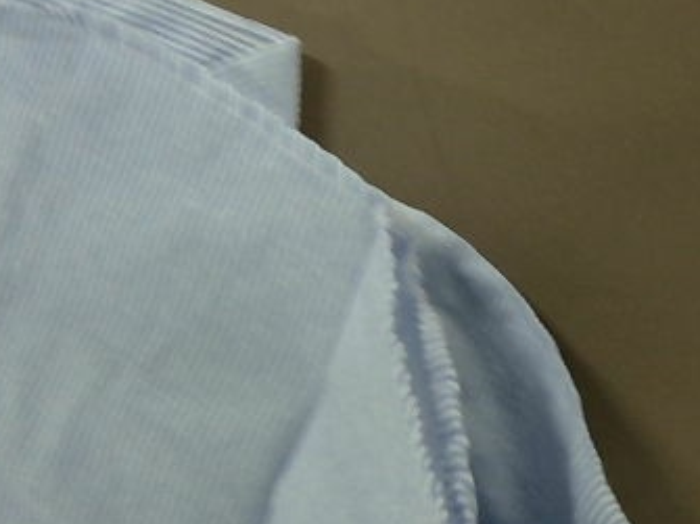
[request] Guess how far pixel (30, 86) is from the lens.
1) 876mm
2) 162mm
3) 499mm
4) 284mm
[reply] 4)
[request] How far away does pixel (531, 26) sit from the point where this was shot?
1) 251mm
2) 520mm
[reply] 1)
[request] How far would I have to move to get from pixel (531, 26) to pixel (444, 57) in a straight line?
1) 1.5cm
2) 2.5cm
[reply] 2)
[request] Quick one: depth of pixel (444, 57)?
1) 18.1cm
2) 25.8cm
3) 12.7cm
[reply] 2)
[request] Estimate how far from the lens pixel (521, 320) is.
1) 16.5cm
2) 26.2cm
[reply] 2)
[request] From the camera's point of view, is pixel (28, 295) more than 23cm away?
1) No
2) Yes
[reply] 2)
